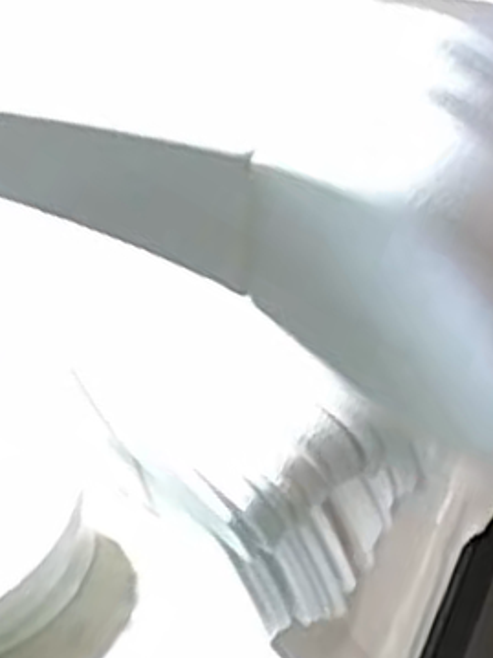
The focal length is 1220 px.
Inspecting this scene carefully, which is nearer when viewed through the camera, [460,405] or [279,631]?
[460,405]

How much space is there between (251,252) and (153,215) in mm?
40

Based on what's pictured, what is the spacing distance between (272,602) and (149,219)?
22.5 centimetres

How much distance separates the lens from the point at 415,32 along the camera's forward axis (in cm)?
46.6

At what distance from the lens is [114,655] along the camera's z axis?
630mm

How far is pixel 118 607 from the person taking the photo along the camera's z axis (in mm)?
656

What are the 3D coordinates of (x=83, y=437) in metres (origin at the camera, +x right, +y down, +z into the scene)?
(-0.088, 0.057, 0.681)

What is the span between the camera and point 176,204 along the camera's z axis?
17.35 inches

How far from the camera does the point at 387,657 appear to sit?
2.058 feet

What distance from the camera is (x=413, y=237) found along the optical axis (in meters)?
0.392

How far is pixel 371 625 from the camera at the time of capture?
627 millimetres

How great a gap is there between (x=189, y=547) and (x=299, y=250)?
27.7cm

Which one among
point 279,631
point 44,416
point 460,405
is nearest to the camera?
point 460,405

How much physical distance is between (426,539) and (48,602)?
0.193 metres

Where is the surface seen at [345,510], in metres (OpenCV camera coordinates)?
(0.047, 0.085, 0.595)

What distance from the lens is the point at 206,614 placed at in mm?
641

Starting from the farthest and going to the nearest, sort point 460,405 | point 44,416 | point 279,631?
point 44,416, point 279,631, point 460,405

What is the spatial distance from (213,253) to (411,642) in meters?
0.277

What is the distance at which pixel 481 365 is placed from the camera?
41.1 cm

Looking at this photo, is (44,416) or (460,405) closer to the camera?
(460,405)

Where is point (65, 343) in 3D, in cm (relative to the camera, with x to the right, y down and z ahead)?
(-10.2, 0.7, 70.2)
